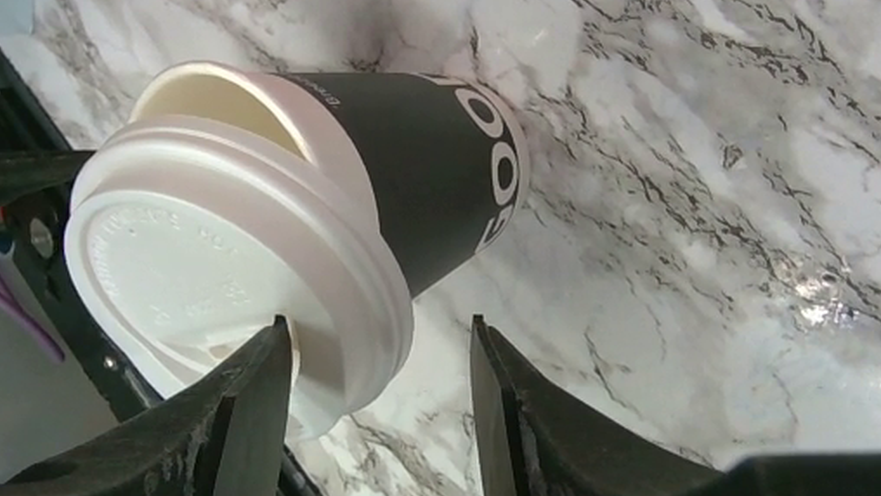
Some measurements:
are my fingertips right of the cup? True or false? true
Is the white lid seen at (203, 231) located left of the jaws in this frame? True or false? true
